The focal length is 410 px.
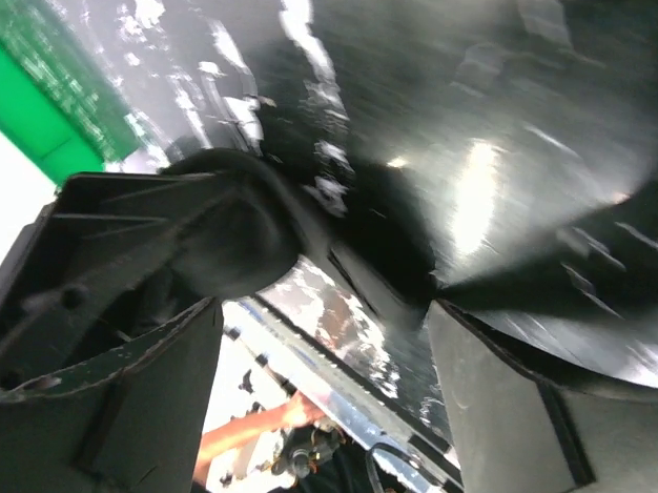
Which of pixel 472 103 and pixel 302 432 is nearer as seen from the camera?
pixel 472 103

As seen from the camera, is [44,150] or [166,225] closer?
[166,225]

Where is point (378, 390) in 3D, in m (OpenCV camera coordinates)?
(0.042, 0.121, 0.345)

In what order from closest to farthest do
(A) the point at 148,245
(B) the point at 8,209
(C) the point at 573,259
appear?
(C) the point at 573,259 → (A) the point at 148,245 → (B) the point at 8,209

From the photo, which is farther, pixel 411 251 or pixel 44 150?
pixel 44 150

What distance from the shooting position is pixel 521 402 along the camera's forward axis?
0.254 ft

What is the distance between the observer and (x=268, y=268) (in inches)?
7.61

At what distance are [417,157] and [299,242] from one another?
0.322ft

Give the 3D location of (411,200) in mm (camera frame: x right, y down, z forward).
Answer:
(23, -13, 115)

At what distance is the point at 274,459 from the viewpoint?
99.1cm

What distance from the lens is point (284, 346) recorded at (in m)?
0.556

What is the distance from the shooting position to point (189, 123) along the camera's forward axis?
197mm

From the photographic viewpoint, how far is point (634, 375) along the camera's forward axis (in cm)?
10.2

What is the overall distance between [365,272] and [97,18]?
6.45 inches

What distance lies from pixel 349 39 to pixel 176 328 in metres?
0.084

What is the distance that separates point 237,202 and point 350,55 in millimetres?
95

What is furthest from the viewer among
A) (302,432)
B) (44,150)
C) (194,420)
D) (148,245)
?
(302,432)

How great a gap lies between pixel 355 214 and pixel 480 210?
2.14 inches

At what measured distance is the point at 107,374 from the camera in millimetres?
80

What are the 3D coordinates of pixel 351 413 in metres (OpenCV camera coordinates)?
(0.031, 0.229, 0.560)

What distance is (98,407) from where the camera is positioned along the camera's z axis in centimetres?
6.8

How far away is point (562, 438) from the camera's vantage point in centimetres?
6.4

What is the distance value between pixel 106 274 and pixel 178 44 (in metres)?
0.089
